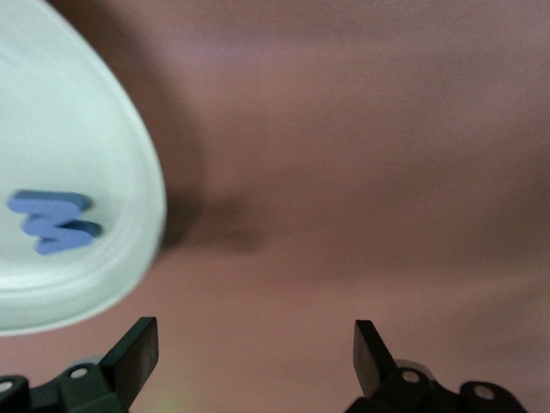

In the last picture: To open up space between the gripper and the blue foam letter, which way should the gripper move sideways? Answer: Right
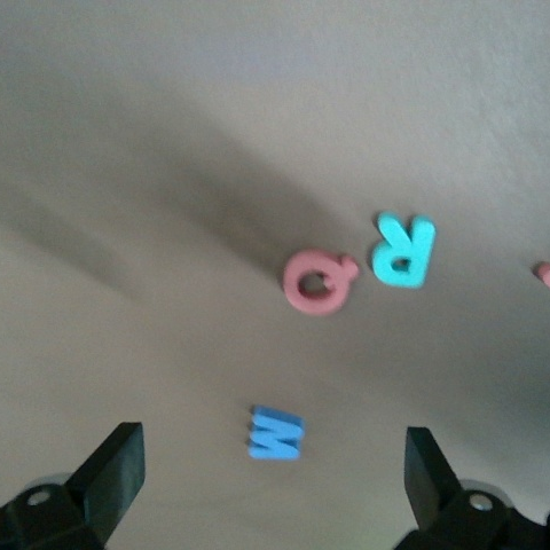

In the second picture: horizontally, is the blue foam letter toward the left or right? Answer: Right
